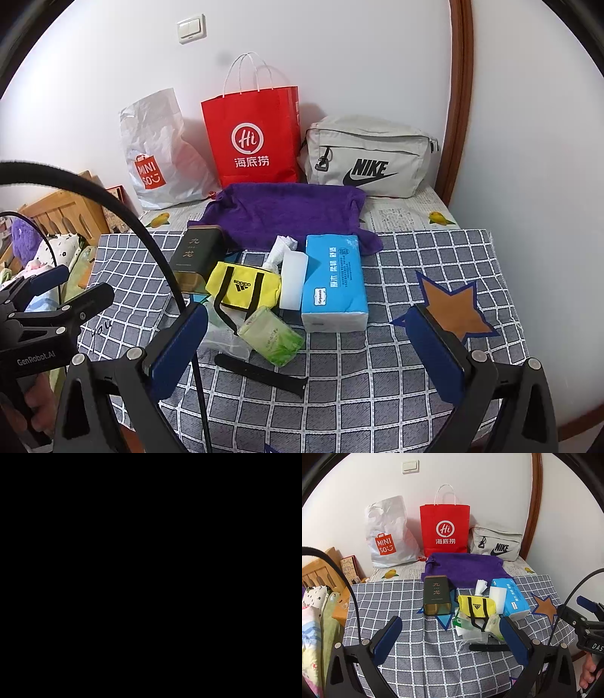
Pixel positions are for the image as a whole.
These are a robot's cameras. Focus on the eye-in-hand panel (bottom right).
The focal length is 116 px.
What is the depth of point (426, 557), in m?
0.60
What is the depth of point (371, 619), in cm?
30.4
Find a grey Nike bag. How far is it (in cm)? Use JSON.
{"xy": [496, 543], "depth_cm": 55.3}
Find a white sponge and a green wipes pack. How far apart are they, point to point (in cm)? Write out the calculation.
White sponge: at (497, 597), depth ≈ 32.4 cm
Green wipes pack: at (493, 626), depth ≈ 26.8 cm
Offset in the image plane ≈ 7.6 cm
Depth offset = 32.4 − 26.8 = 5.6 cm
Distance = √(offset in the image plane² + depth offset²) = √(7.6² + 5.6²) = 9.4 cm
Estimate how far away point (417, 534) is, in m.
0.63
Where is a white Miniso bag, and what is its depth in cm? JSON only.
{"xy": [387, 534], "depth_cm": 38.7}
